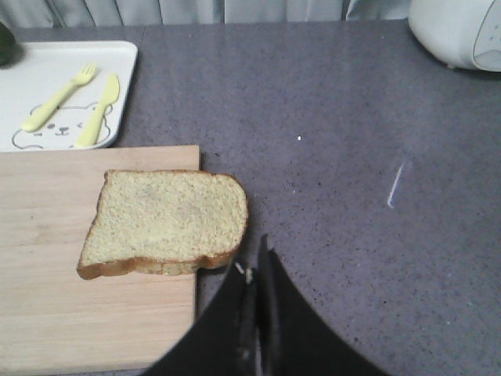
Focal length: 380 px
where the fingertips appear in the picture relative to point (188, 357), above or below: Above.
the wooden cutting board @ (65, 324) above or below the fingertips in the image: Below.
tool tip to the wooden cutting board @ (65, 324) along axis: 0.15 metres.
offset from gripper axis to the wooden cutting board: Left 0.15 metres, then down 0.14 metres.
